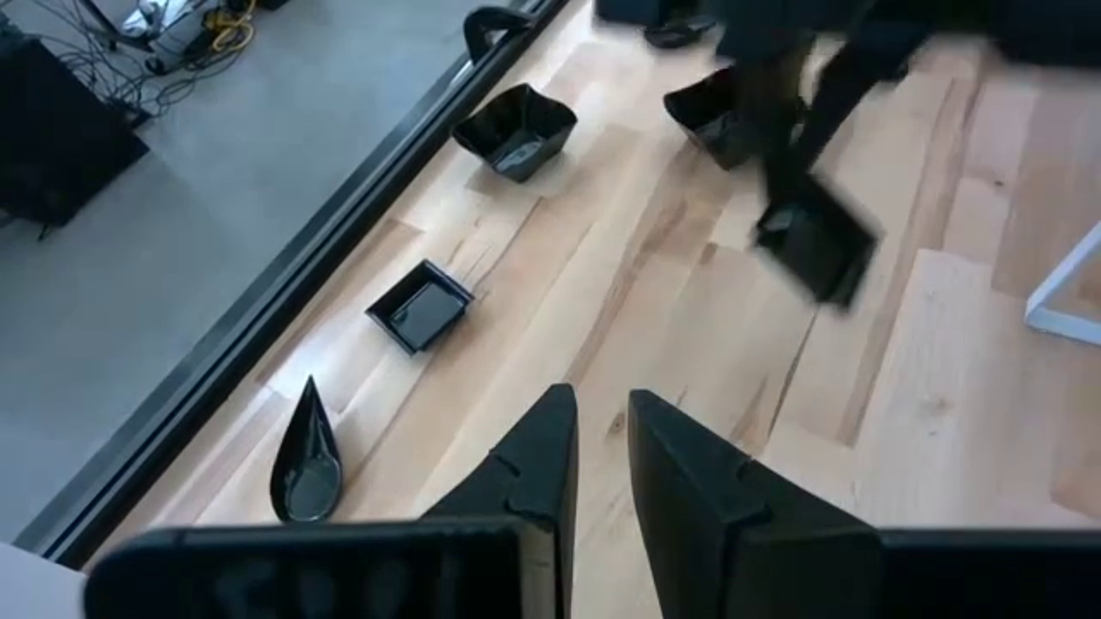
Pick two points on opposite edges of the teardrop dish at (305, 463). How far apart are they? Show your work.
Physical size ≈ 3.8 cm
Edges: (279, 449), (336, 449)
Apparent size = 336 - 279 = 57 px
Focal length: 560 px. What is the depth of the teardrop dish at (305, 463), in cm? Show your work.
Distance = focal length × physical size / apparent size = 560 × 3.8 / 57 = 37.3 cm
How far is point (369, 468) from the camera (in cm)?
36.7
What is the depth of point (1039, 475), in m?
0.286
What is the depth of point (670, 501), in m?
0.079
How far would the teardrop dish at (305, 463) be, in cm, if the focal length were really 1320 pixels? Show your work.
Distance = focal length × physical size / apparent size = 1320 × 3.8 / 57 = 88.0 cm
